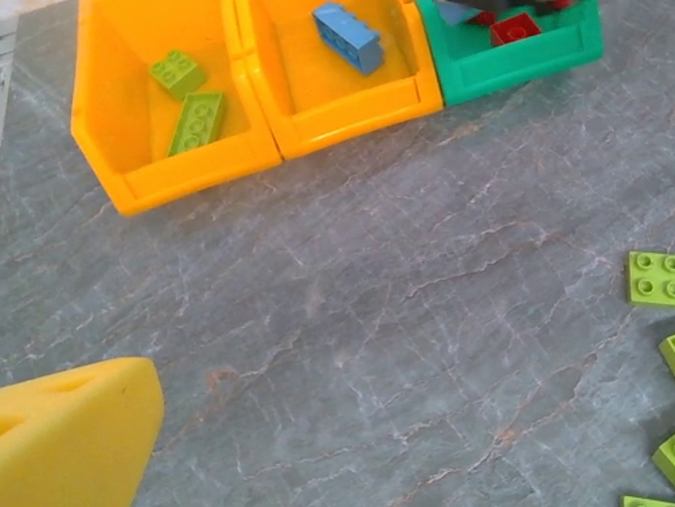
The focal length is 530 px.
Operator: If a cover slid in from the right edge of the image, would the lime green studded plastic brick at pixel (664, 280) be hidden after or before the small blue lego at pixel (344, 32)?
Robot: Before.
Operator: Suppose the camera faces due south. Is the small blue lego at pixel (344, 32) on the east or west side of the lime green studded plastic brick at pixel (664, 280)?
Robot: East.
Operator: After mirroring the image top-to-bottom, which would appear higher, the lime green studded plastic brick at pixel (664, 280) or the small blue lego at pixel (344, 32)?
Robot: The lime green studded plastic brick.
